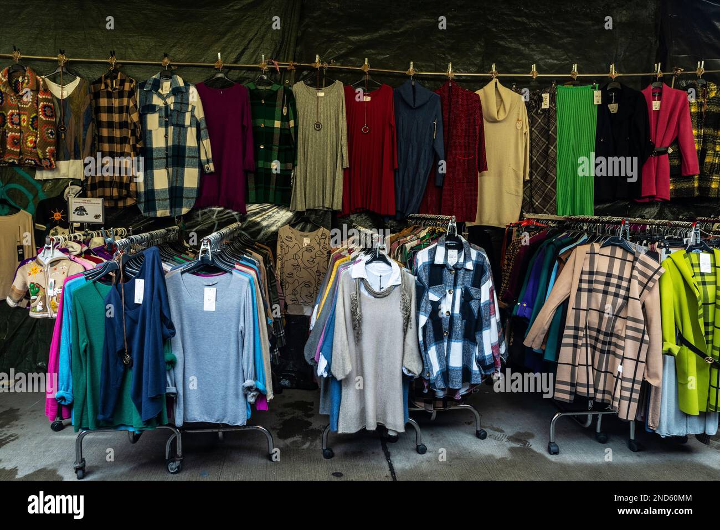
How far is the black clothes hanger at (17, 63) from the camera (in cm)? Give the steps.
Edges: (13, 46), (21, 73)
Physical span ≈ 22.3 cm
Apparent span = sqrt((21 - 13)^2 + (73 - 46)^2) = 28 px
Focal length ≈ 510 px
Depth = focal length * physical span / apparent span = 510 * 22.3 / 28 = 406.2 cm
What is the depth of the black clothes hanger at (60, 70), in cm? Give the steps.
Edges: (64, 50), (47, 80)
Physical span ≈ 27.8 cm
Apparent span = sqrt((64 - 47)^2 + (80 - 50)^2) = 34 px
Depth = focal length * physical span / apparent span = 510 * 27.8 / 34 = 417.0 cm
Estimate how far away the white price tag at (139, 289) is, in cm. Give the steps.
Edges: (140, 278), (138, 304)
Physical span ≈ 13.3 cm
Apparent span = sqrt((140 - 138)^2 + (304 - 278)^2) = 26 px
Depth = focal length * physical span / apparent span = 510 * 13.3 / 26 = 260.9 cm
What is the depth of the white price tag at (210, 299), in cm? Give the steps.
Edges: (210, 286), (209, 311)
Physical span ≈ 13.5 cm
Apparent span = sqrt((210 - 209)^2 + (311 - 286)^2) = 25 px
Depth = focal length * physical span / apparent span = 510 * 13.5 / 25 = 275.4 cm
